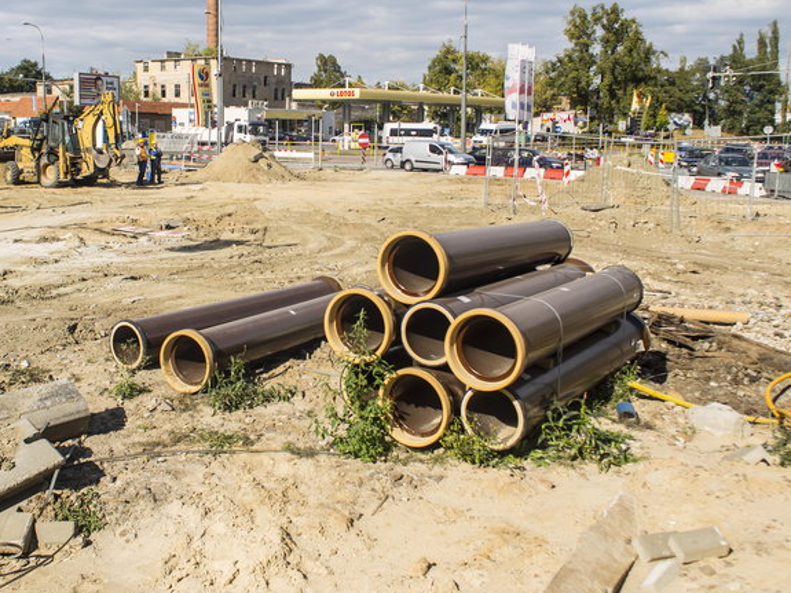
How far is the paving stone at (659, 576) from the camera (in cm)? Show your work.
Edges: (672, 558), (652, 590)
Actual size: about 20.0 cm
Size in the image = sqrt((672 - 652)^2 + (590 - 558)^2) = 38 px
Focal length: about 770 px
Distance from the camera = focal length * actual size / size in the image = 770 * 20.0 / 38 = 405.3 cm
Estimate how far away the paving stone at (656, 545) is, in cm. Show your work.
Edges: (634, 547), (671, 547)
Actual size: about 20.4 cm
Size in the image = 671 - 634 = 37 px
Distance from the camera = focal length * actual size / size in the image = 770 * 20.4 / 37 = 424.5 cm
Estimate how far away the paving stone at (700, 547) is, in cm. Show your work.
Edges: (671, 549), (728, 541)
Actual size: about 30.9 cm
Size in the image = sqrt((728 - 671)^2 + (549 - 541)^2) = 58 px
Distance from the camera = focal length * actual size / size in the image = 770 * 30.9 / 58 = 410.2 cm
